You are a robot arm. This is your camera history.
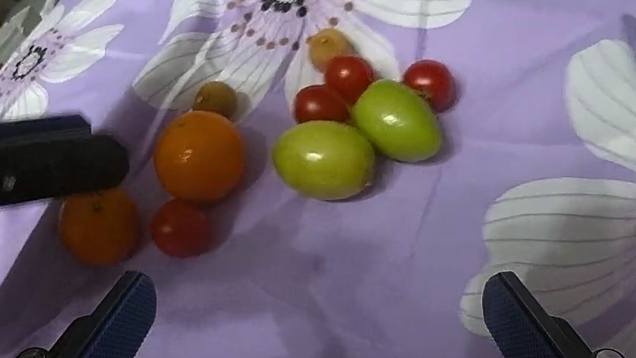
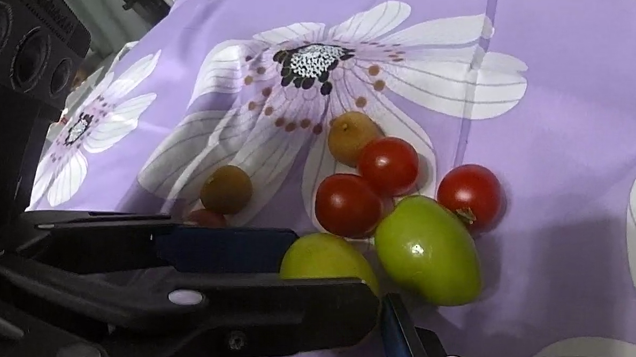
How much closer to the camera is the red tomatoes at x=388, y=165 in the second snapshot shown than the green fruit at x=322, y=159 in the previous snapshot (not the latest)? 3.3 cm
